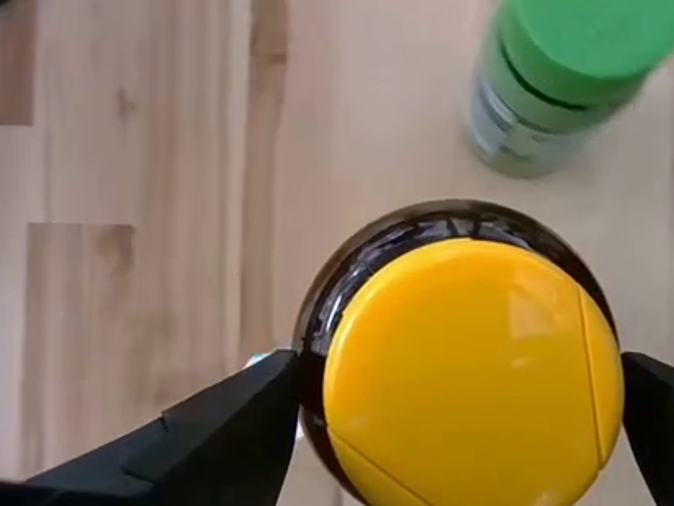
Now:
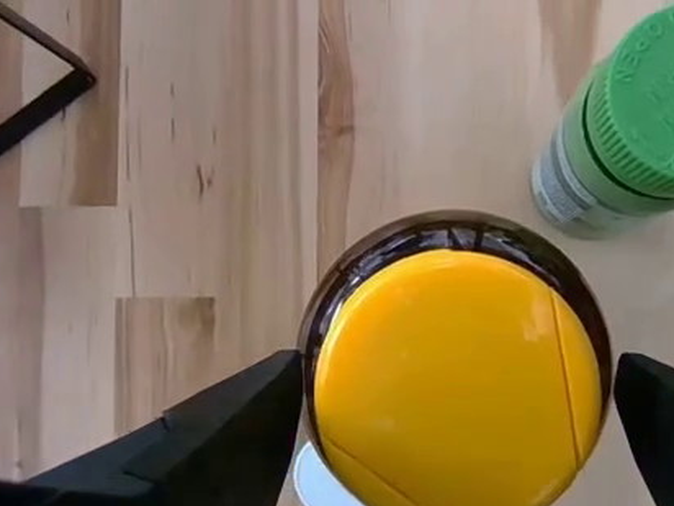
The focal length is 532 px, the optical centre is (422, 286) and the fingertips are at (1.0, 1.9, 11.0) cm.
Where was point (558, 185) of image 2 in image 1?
[484, 113]
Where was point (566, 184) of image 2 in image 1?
[492, 110]
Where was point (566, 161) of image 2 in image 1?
[490, 87]
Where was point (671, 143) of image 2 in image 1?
[586, 45]
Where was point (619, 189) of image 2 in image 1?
[542, 103]
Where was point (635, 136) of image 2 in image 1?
[552, 43]
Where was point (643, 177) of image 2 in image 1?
[564, 84]
